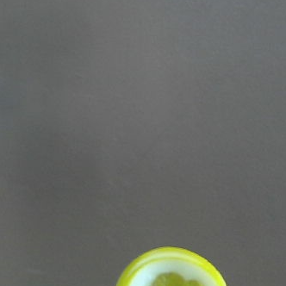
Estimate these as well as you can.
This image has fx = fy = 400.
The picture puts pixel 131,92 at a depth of thirty-three centimetres.
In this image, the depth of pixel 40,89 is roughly thirty-three centimetres.
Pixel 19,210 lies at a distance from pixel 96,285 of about eight centimetres.
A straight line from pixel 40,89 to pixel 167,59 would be eleven centimetres long.
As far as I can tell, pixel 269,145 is thirty-two centimetres from the camera.
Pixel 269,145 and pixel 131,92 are twelve centimetres apart.
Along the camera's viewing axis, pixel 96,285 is thirty centimetres out.
